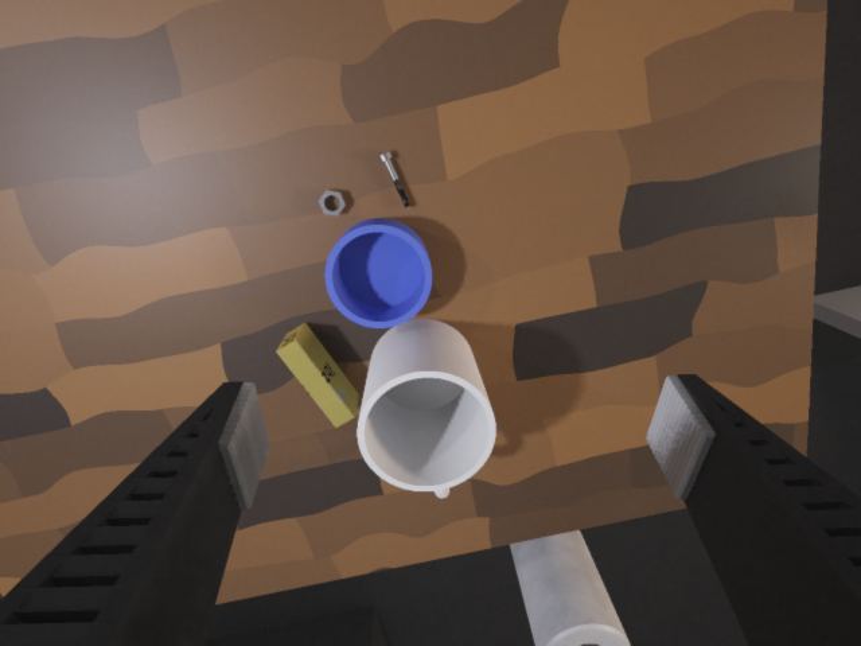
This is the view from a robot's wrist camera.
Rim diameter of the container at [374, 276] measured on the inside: 6.2 cm
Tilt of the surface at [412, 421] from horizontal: 89 deg
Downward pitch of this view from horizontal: 70 deg
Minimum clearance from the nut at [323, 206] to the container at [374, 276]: 1.2 cm
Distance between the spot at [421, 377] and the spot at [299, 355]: 10.4 cm
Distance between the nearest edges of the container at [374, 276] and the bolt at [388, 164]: 1.1 cm
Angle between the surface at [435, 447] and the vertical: 1 deg
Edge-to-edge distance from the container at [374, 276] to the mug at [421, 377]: 1.0 cm
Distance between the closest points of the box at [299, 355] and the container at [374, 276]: 3.7 cm
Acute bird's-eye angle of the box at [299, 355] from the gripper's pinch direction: 59 deg
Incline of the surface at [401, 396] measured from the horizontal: 1 deg
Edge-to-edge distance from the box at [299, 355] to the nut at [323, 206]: 8.5 cm
